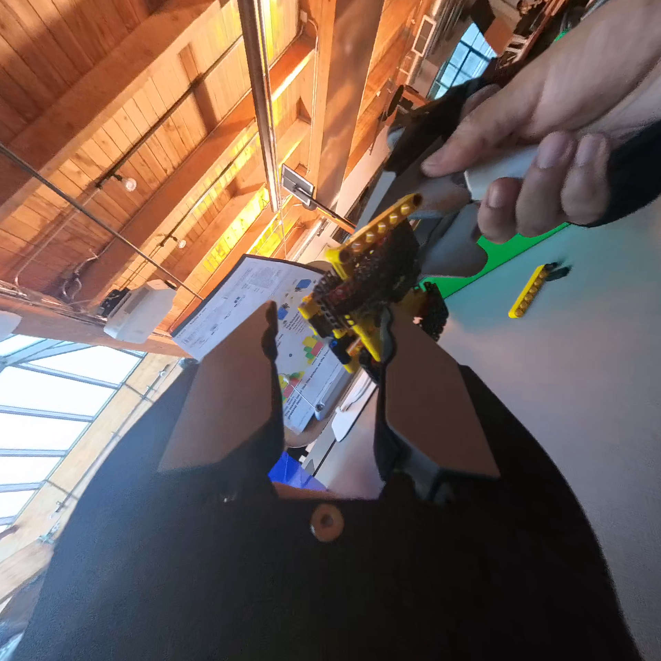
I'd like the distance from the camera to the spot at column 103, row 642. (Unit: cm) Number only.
3.8
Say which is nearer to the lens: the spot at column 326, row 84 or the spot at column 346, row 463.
spot at column 346, row 463
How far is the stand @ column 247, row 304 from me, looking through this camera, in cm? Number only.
61.6
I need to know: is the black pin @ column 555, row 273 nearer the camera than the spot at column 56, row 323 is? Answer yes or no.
yes
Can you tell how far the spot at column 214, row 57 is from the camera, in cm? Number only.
295.1
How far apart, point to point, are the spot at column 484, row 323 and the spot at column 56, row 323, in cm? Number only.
336.5
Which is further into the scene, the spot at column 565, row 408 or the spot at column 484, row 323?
spot at column 484, row 323
